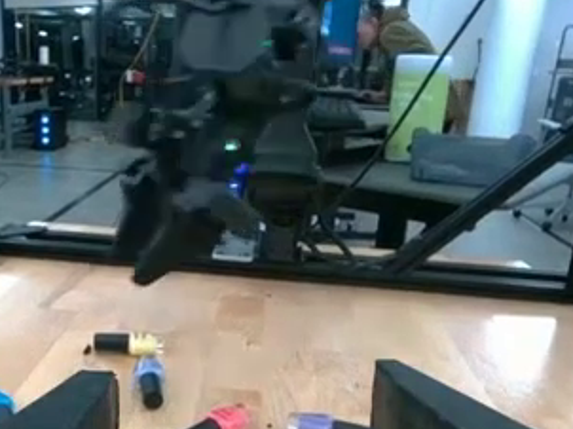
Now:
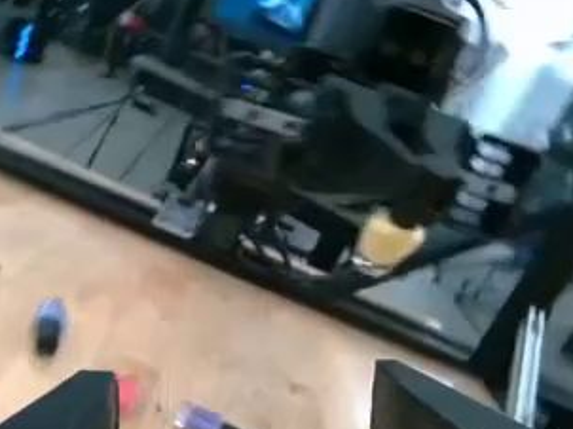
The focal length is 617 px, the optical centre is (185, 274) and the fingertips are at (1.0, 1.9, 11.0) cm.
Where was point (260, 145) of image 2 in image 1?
[287, 156]
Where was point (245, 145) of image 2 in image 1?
[270, 161]
